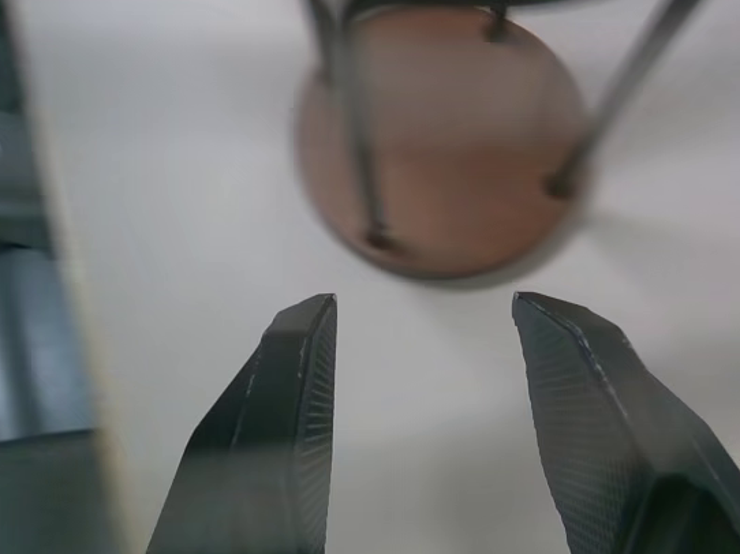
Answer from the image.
Looking through the camera, pixel <96, 264> is about 0.200 m away.
Looking through the camera, pixel <292, 221> is about 0.199 m away.
Looking through the camera, pixel <565, 175> is about 0.195 m away.
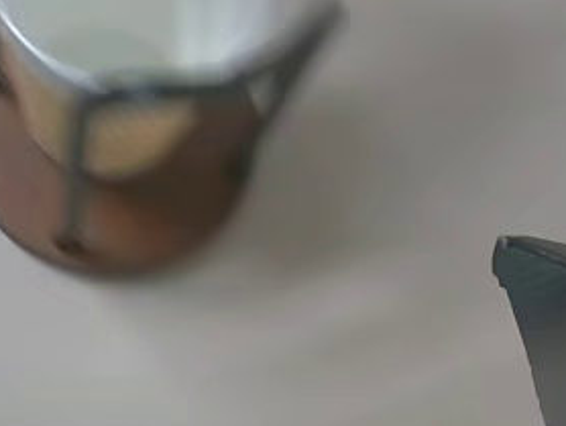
Looking through the camera, pixel <127, 223> is about 0.276 m away.
Looking through the camera, pixel <9, 176> is about 0.268 m away.
Looking through the camera, pixel <237, 164> is about 0.295 m away.
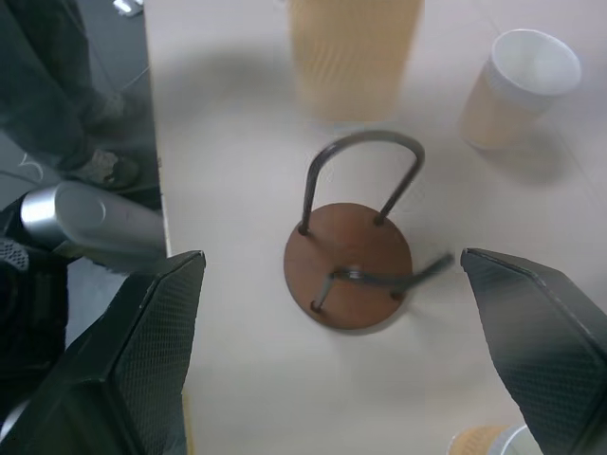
Looking through the camera, pixel <579, 410> is about 0.063 m away.
Looking through the camera, pixel <52, 80> is about 0.837 m away.
Looking through the camera, pixel <360, 296> is about 0.298 m away.
